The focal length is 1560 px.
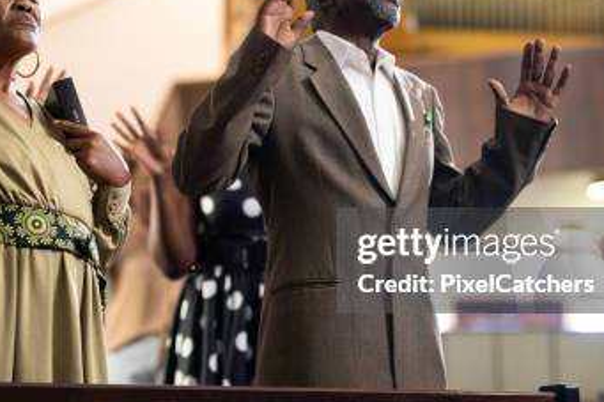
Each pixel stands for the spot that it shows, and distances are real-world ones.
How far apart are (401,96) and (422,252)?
0.90 feet

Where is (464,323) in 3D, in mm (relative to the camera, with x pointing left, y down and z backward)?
(-846, 634, -8197)

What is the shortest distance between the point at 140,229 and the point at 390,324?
499 cm

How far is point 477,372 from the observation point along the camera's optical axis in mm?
8273

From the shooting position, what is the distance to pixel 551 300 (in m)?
2.61

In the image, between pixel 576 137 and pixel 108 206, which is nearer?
pixel 108 206

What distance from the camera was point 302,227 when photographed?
249 centimetres

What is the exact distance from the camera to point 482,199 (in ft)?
8.54

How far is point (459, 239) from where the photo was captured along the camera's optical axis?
258 cm

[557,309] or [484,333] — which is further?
[484,333]

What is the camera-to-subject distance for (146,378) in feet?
23.5

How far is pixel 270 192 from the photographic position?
2.56 metres

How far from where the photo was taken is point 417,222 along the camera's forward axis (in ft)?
8.27

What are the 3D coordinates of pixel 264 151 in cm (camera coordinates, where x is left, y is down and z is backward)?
(6, -8, -255)

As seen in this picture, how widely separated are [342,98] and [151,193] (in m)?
1.08

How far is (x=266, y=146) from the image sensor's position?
2541mm

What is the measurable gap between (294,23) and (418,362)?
22.0 inches

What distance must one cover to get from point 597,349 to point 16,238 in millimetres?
6301

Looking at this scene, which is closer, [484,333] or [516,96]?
[516,96]

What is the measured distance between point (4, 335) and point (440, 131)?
34.6 inches

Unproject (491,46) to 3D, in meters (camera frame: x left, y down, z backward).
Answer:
(-0.97, -0.79, -8.04)
